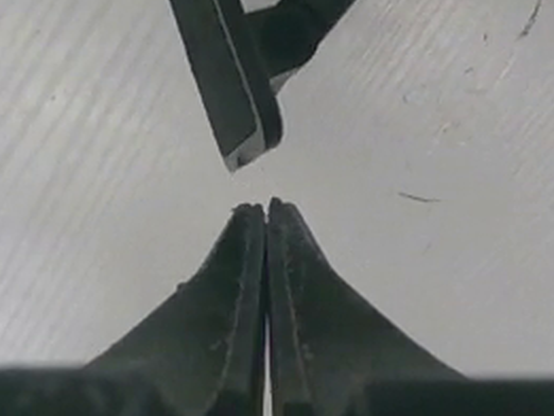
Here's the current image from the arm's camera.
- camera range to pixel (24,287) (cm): 29.0
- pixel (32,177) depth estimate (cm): 27.0
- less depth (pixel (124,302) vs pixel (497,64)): pixel (497,64)
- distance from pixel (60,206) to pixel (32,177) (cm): 1.3
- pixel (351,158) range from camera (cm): 26.5
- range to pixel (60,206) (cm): 27.5
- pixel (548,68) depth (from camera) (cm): 25.0
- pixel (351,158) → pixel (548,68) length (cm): 6.7
